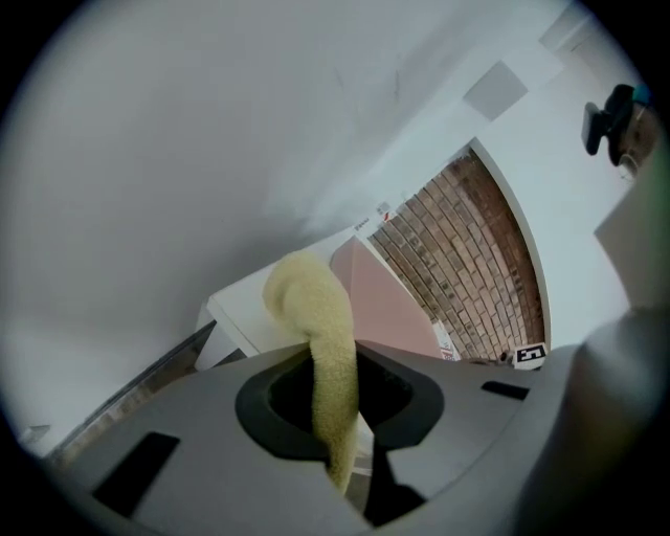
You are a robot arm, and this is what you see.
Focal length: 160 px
At what distance from the camera does the yellow cloth at 306,303 appear? Give it in inches. 3.4
What distance separates the yellow cloth at 306,303 from the surface at 408,257? Give it in inches. 32.7
Find the distance between the surface at 263,169 and the camera. Give it in inches. 6.9
what is distance of the surface at 415,214 to the camera
Give it in inches. 28.4
quick check: the surface at 386,244 or the surface at 333,253 closer to cam? surface at 333,253
